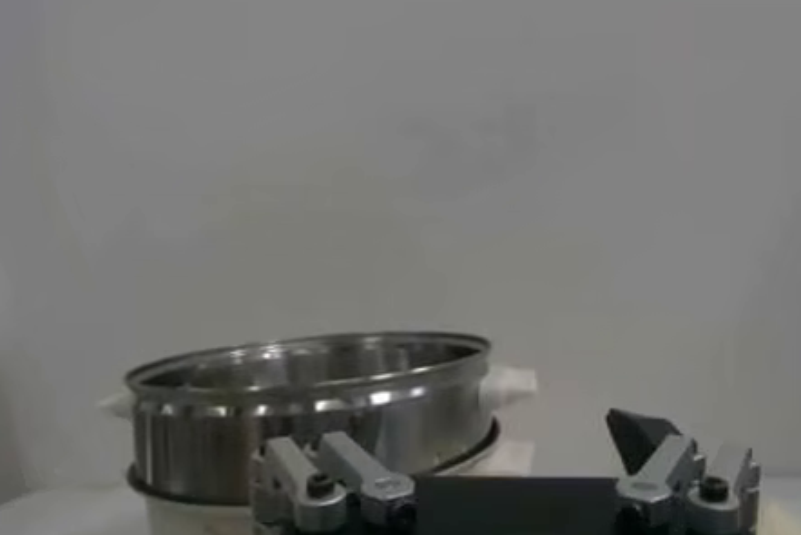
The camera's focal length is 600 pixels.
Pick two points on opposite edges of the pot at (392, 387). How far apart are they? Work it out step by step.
Actual size ≈ 29.0 cm
Opposite edges: (135, 441), (533, 380)
Size in the image = √((533 - 135)² + (441 - 380)²) = 403 px
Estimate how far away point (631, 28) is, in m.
0.74
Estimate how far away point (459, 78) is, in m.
0.76
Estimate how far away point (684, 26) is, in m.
0.73
